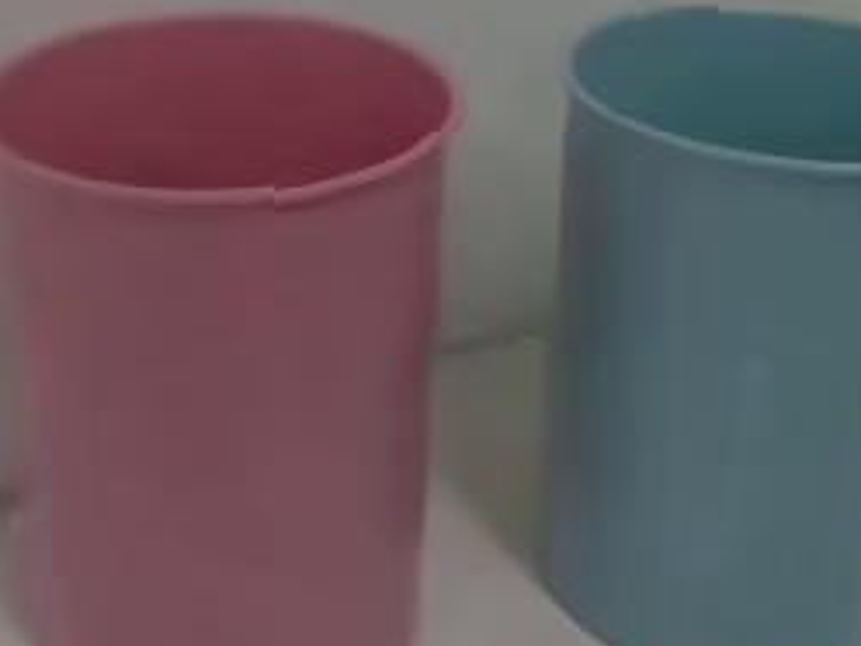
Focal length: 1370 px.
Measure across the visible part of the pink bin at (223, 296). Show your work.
Actual size: about 13.2 cm
Edge pixels: (29, 380), (425, 380)
Apparent size = 425 - 29 = 396 px
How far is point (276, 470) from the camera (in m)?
0.44
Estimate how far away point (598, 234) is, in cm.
48.7
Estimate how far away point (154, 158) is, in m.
0.54
